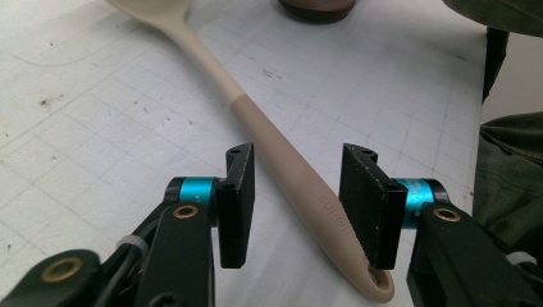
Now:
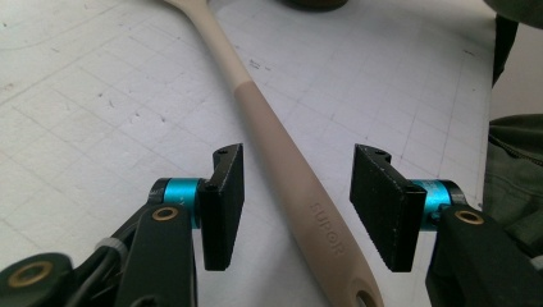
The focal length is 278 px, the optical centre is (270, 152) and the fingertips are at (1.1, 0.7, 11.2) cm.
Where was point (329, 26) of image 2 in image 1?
[332, 37]
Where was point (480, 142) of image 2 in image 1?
[472, 139]
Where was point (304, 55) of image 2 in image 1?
[311, 64]
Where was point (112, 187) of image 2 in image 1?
[151, 180]
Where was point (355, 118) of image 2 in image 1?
[358, 119]
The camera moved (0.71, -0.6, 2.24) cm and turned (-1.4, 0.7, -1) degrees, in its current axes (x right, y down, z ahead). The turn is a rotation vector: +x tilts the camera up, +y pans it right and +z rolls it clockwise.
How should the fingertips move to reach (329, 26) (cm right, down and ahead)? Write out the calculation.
Match in image 1: (332, 37)
Lens distortion: small
Corrected for the turn = (332, 37) rotated by (1.4, -0.7, 1) degrees = (331, 30)
Parallax in y = 30 - 26 = 4 px, too small to triangulate
Depth by eye ≈ 23.6 cm
Right of the camera = (x - centre x) * depth / focal length = (329 - 270) * 23.6 / 278 = 5.0 cm
Down from the camera = (y - centre y) * depth / focal length = (26 - 152) * 23.6 / 278 = -10.7 cm
From the fingertips = (right, down, depth) - fingertips = (5.0, -10.7, 23.6) - (1.1, 0.7, 11.2) = (3.9, -11.4, 12.4) cm
Between the fingers? no
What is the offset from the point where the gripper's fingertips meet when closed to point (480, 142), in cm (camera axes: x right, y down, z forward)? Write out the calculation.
Match in image 1: (472, 139)
Lens distortion: small
Corrected for the turn = (472, 139) rotated by (1.4, -0.7, 1) degrees = (467, 136)
Parallax in x = 467 - 480 = -13 px
Pixels from centre = 467 - 270 = 197 px
Depth = (focal length * move right - pixels from centre * move ahead) / parallax = (278 * 0.71 - 197 * 2.24) / (-13) = (197.38 - 441.28) / (-13) = -243.9 / (-13) = 18.8 cm
Right of the camera ≈ 14.4 cm
Down from the camera ≈ -0.7 cm
From the fingertips = (right, down, depth) - fingertips = (14.4, -0.7, 18.8) - (1.1, 0.7, 11.2) = (13.3, -1.4, 7.6) cm
Between the fingers? no
